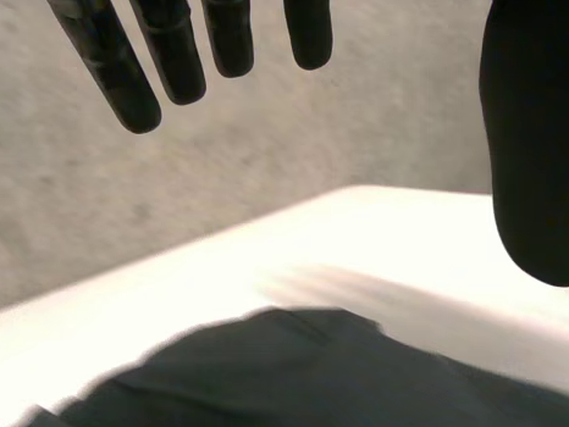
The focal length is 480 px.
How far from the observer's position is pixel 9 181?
0.648 metres

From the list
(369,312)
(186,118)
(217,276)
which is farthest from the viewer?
(186,118)

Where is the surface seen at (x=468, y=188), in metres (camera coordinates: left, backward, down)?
(-0.491, -1.251, -0.067)

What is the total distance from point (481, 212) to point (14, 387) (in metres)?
0.587

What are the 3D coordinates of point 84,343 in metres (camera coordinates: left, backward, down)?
(0.203, -0.502, 0.133)

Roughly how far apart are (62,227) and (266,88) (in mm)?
408

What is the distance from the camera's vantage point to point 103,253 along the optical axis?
2.388 ft

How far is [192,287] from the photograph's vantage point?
0.597 m

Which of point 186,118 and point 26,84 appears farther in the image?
point 186,118

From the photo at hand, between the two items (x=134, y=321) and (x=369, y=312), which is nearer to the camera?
(x=369, y=312)

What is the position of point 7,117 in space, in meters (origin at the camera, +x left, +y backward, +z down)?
(0.359, -0.639, -0.125)

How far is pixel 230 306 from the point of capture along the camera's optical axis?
51.4cm

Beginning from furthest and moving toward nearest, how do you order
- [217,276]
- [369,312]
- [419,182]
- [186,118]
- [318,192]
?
[419,182], [318,192], [186,118], [217,276], [369,312]

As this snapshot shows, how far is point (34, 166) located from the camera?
2.174ft

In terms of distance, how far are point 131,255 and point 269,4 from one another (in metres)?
0.491

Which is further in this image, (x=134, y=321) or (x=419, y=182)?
(x=419, y=182)

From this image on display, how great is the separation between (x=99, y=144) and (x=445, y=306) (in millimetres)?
533

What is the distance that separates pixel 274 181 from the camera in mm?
890

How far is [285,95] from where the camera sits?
34.79 inches

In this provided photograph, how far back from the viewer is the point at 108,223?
727 mm

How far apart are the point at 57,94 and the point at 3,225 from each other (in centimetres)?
18.9

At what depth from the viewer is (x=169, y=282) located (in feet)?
2.066

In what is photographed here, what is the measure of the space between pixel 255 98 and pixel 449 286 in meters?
0.520
